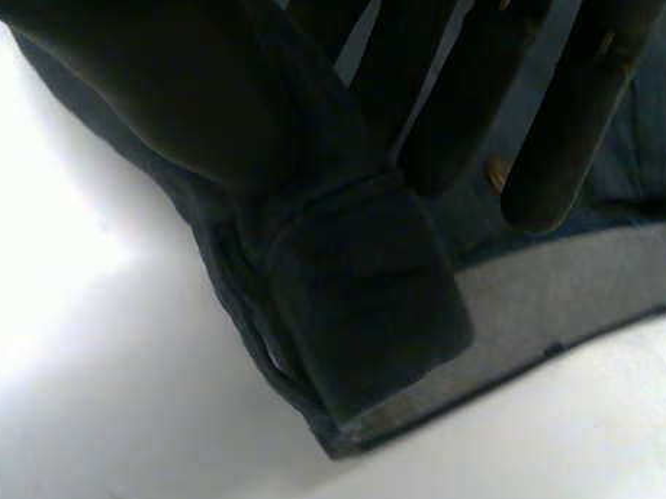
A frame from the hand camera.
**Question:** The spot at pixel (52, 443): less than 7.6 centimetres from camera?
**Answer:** No.

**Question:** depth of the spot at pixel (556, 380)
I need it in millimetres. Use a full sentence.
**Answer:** The estimated depth of the spot at pixel (556, 380) from the camera is 218 millimetres.

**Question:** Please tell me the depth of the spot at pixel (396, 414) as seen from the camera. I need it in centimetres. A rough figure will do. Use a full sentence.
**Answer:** The z-distance from the camera to the spot at pixel (396, 414) is 19 centimetres.

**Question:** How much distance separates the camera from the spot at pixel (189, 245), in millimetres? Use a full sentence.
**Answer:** The spot at pixel (189, 245) appears at a camera distance of 187 millimetres.

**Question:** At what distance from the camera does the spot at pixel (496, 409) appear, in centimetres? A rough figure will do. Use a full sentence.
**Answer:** The spot at pixel (496, 409) is at a depth of 21 centimetres.

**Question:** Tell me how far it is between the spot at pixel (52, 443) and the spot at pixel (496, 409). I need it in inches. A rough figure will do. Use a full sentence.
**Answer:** The vector from the spot at pixel (52, 443) to the spot at pixel (496, 409) has a length of 6 inches.

